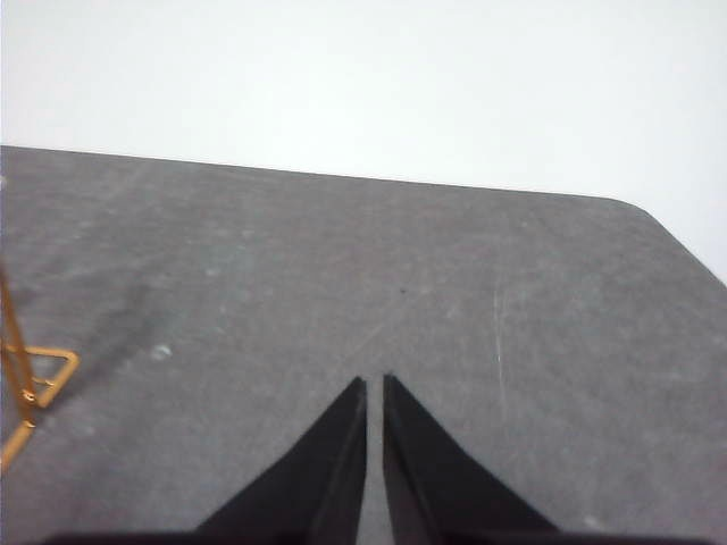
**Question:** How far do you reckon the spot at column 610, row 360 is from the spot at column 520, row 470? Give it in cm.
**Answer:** Best guess: 16.1 cm.

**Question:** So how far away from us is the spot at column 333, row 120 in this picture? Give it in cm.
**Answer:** Estimated at 69.6 cm.

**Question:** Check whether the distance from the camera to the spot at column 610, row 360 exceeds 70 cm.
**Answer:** no

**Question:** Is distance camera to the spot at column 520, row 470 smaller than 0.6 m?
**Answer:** yes

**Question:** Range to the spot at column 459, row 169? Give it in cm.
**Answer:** The camera is 73.4 cm from the spot at column 459, row 169.

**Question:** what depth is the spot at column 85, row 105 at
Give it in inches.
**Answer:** Approximately 26.9 in.

